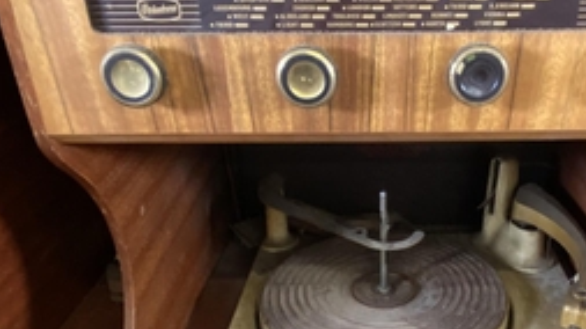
greater camera distance (pixel (x=17, y=17), the turntable platter at (x=387, y=323)):
the turntable platter at (x=387, y=323)
pixel (x=566, y=31) depth estimate:
474 mm
pixel (x=311, y=297)-pixel (x=105, y=28) closer to camera:
pixel (x=105, y=28)
